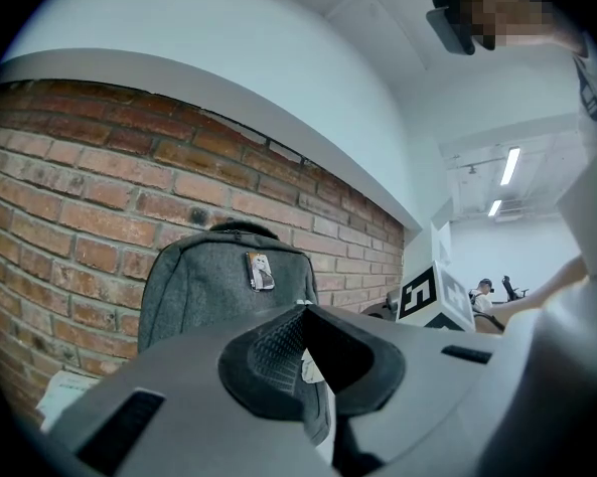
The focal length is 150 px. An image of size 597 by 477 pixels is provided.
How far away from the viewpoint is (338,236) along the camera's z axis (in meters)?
0.519

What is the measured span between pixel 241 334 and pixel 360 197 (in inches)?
26.47

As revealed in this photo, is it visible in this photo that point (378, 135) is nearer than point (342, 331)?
No

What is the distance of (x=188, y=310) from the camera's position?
0.163 metres

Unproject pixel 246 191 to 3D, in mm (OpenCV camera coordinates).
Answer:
(-123, -109, 337)

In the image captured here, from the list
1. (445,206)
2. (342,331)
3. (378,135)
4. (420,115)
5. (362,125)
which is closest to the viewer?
(342,331)

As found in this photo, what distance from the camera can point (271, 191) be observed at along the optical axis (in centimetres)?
37.6

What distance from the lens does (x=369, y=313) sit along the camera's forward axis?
8.62 inches

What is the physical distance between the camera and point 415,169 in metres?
0.900

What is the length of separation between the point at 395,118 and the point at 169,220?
1.365m

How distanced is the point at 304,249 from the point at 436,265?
1.079 ft

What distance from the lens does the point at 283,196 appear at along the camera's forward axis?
396mm

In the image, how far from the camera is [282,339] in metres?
0.079

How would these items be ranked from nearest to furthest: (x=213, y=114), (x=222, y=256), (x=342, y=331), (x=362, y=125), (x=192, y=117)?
(x=342, y=331), (x=222, y=256), (x=192, y=117), (x=213, y=114), (x=362, y=125)

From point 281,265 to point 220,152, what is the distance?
0.947ft

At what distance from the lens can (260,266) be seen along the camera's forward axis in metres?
0.255

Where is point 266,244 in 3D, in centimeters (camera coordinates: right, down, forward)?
(-6.2, 1.1, 29.0)

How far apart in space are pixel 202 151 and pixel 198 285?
281mm

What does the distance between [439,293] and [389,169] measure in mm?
590

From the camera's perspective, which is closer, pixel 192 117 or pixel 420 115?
pixel 192 117

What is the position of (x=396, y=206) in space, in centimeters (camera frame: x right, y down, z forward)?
(44.1, -14.2, 60.4)

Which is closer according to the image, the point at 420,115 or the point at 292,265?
the point at 292,265

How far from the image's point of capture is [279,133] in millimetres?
311
